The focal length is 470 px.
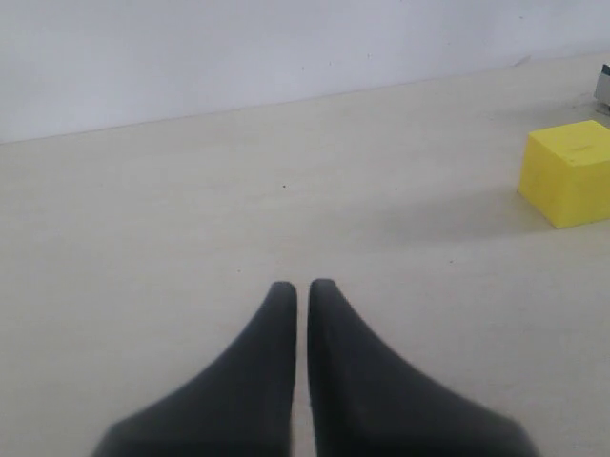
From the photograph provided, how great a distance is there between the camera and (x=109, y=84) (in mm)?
670

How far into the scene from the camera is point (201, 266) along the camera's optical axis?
1.323 ft

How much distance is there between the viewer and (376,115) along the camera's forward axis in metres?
0.609

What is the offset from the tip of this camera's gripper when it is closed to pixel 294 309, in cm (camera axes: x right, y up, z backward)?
(-0.4, 1.1, 2.2)

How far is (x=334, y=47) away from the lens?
662mm

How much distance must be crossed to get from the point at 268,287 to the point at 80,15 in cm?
47.6

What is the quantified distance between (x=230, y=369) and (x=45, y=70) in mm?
708

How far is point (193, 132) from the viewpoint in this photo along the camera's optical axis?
64.0 centimetres

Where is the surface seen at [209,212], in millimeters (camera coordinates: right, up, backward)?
(-94, -5, -471)

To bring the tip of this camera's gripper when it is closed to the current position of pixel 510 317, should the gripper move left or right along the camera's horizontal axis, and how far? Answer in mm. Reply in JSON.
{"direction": "right", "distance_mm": 137}

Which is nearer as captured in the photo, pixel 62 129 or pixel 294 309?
pixel 294 309

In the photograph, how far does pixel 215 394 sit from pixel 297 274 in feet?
1.031

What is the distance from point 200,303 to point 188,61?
0.413m

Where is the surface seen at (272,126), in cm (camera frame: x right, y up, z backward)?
(-4.2, 10.9, -62.5)

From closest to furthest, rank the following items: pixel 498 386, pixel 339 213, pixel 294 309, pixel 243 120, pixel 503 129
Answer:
pixel 294 309 < pixel 498 386 < pixel 339 213 < pixel 503 129 < pixel 243 120

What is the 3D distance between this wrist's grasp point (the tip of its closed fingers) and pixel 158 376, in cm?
23.3

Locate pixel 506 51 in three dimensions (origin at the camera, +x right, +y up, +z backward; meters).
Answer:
(0.293, 0.225, -0.683)

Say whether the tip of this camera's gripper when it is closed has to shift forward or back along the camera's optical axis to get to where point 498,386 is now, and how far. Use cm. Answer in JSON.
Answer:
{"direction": "forward", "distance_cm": 15.9}

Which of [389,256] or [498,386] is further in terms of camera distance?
[389,256]

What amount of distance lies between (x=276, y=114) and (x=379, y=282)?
36.4 centimetres

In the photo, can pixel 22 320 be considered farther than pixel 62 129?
No

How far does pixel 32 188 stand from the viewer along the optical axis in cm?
56.7

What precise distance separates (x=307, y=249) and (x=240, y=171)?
16.9 centimetres

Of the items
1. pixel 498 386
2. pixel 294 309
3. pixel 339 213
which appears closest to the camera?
pixel 294 309

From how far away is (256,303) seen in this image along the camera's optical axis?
1.174 ft

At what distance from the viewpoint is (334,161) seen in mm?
525

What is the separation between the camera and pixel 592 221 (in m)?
0.382
